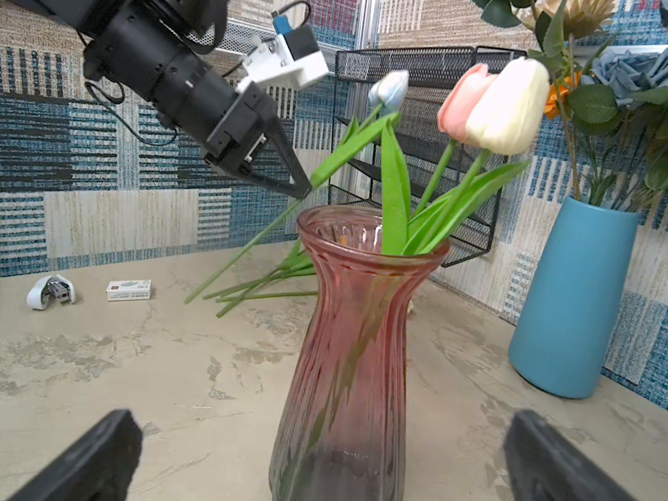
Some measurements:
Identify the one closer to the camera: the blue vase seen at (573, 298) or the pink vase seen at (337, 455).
pink vase
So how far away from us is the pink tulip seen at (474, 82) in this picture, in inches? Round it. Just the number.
9
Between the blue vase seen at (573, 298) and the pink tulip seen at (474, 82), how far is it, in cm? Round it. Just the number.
32
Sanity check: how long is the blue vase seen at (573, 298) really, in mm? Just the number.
209
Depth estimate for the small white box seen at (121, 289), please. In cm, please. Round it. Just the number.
56
